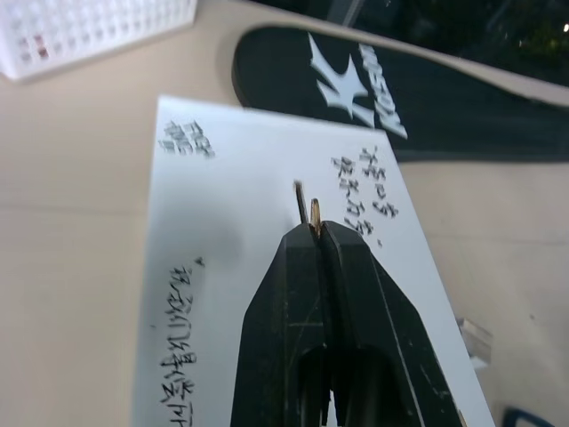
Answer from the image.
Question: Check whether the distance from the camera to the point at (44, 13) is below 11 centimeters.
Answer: no

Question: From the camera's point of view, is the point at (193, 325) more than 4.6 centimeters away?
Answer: yes

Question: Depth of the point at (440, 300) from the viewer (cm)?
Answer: 14.4 centimeters

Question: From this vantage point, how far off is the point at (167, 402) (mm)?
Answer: 95 millimeters

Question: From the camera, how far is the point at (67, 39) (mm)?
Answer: 294 millimeters

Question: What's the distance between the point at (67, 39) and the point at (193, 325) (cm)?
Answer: 30.8 centimeters

